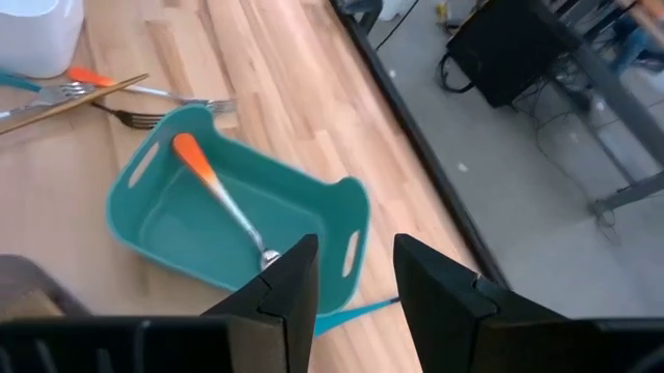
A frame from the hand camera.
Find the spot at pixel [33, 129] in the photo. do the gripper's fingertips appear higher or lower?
The gripper's fingertips are lower in the photo.
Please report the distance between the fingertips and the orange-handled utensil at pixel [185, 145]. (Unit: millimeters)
257 millimeters away.
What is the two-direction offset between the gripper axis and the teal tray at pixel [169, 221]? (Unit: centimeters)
Move the gripper 16.3 centimeters to the left and 8.5 centimeters down.
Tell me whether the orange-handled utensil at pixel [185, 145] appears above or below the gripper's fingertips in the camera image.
In the camera image, the orange-handled utensil at pixel [185, 145] is above the gripper's fingertips.
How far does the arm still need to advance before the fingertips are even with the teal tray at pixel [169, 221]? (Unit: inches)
About 7.5 inches, forward only.
